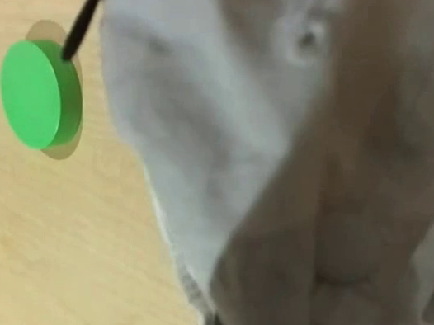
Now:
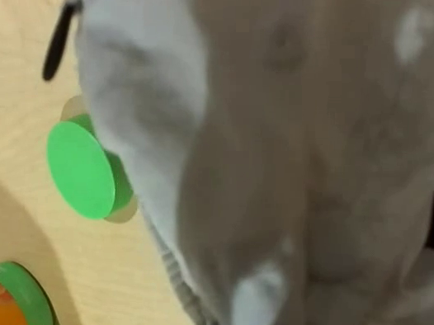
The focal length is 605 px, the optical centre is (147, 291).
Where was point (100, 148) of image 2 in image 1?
[55, 81]
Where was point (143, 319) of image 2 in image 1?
[47, 255]
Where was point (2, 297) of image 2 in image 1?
out of view
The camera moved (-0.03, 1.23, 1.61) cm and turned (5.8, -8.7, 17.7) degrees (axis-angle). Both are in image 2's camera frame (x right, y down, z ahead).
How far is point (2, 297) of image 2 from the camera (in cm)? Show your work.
Same point in image 1: out of view, so can't triangulate
Depth: about 54.1 cm
